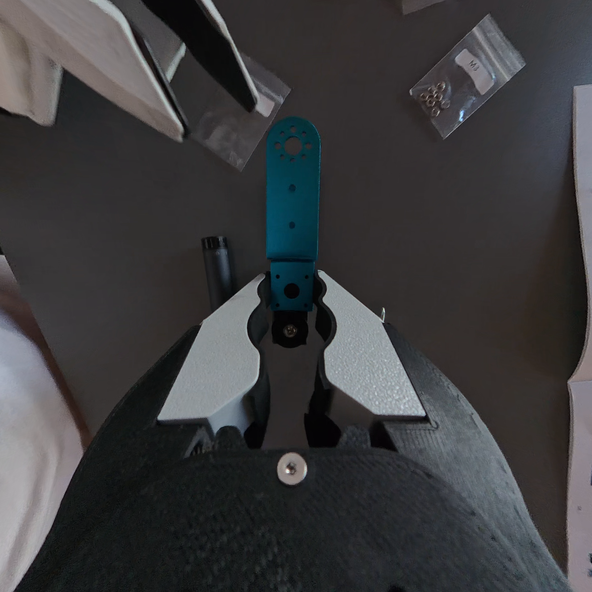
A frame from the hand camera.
> Which one is more in the foreground, the dark grey table near column 416, row 224 or the blue perforated metal bracket near column 293, row 192?
The blue perforated metal bracket, by the look of it.
> camera to the spot at pixel column 101, row 332 distance pls
Report lengths in cm.
That's 18.1 centimeters.
> Checking: how far is the spot at pixel column 490, row 59 from my camera right now in cm?
Somewhere near 16.3 centimeters.
> What distance separates the blue perforated metal bracket near column 293, row 192 from the dark grey table near column 416, row 224 in cm?
Just about 10.3 centimeters.
> Measure the spot at pixel column 197, row 227 to the spot at pixel column 490, row 59, straight line. Report lengths in cm.
22.4 centimeters or so.
> Say how far the spot at pixel column 101, row 332 is from the spot at pixel column 128, row 520. Report lengths in cm.
Roughly 17.8 centimeters.
